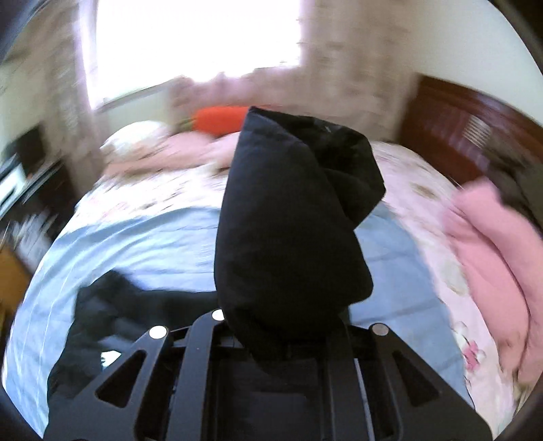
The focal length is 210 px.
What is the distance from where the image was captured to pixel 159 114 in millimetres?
1086

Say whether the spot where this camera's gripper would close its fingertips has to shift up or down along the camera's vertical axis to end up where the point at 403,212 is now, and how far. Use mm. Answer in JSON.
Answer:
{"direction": "up", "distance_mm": 65}

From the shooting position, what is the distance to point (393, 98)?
102.3 cm

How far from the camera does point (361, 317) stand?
0.37m

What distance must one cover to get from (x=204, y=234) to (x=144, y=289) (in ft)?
0.80

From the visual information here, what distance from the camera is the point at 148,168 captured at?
2.976 feet

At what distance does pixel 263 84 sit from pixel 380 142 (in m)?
0.79

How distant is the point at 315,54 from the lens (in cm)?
89.8

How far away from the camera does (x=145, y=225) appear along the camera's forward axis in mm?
593

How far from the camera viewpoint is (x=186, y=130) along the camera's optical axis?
1.07 metres

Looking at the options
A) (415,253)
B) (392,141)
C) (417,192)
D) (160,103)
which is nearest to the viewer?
(415,253)

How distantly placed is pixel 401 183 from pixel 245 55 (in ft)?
3.40

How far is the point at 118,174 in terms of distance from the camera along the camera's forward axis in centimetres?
88.8

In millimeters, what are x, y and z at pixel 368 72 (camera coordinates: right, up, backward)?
(620, 922, -941)

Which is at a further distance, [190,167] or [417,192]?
[190,167]

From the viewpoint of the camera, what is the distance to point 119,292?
1.171ft

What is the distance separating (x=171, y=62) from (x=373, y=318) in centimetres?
143.0

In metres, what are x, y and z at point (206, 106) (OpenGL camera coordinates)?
(-0.371, 0.680, -1.068)

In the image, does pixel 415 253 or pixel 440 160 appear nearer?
pixel 415 253

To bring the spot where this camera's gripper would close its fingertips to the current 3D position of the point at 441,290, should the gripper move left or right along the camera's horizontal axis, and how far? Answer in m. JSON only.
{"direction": "right", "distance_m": 0.431}

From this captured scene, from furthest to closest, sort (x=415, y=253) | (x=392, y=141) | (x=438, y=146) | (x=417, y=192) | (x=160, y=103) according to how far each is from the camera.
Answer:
(x=392, y=141) → (x=160, y=103) → (x=438, y=146) → (x=417, y=192) → (x=415, y=253)

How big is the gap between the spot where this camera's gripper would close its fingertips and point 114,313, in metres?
0.43

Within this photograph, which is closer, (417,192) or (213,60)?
(417,192)

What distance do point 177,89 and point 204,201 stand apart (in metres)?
0.81

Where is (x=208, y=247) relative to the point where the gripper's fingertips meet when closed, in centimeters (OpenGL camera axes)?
(-16.3, -3.5, -41.6)

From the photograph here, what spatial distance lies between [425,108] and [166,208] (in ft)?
5.12

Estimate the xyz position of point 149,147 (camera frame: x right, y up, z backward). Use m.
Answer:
(-0.595, 0.368, -0.877)
